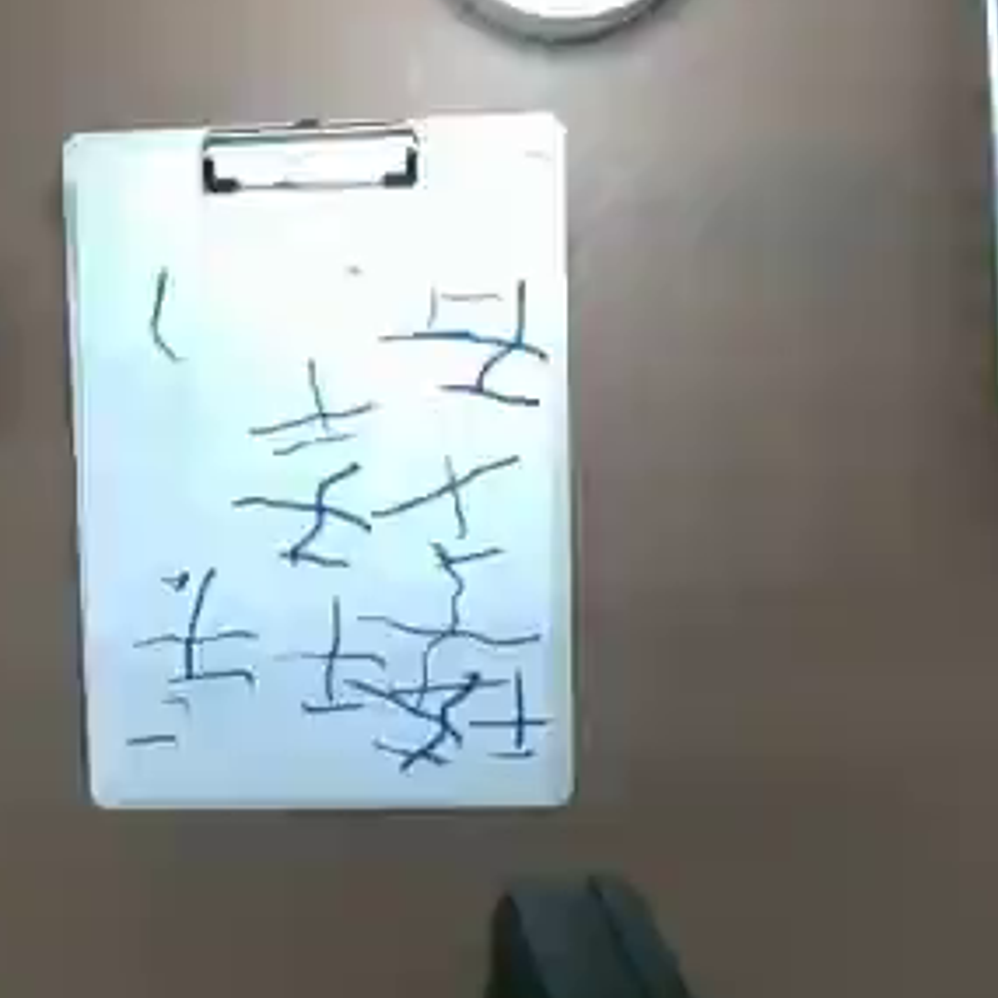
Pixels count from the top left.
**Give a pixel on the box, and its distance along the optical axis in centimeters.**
Not in frame

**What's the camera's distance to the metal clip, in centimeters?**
59.6

